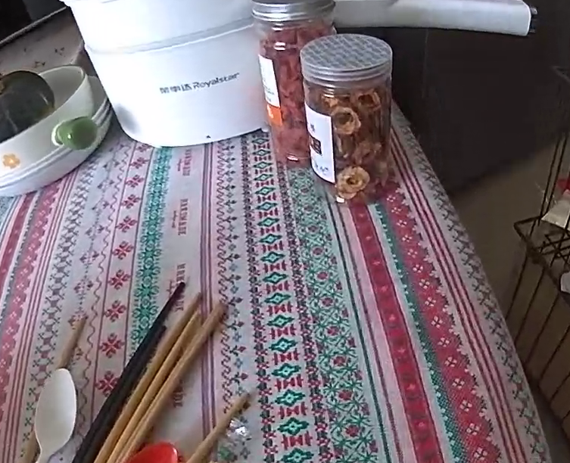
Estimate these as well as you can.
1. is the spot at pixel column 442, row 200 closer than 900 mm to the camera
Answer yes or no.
Yes.
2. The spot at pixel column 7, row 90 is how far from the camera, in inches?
Around 15.7 in.
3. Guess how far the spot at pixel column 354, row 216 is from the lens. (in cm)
Around 34.5 cm.
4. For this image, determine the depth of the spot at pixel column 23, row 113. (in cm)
Around 40.0 cm.
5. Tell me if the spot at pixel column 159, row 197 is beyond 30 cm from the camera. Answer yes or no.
Yes.
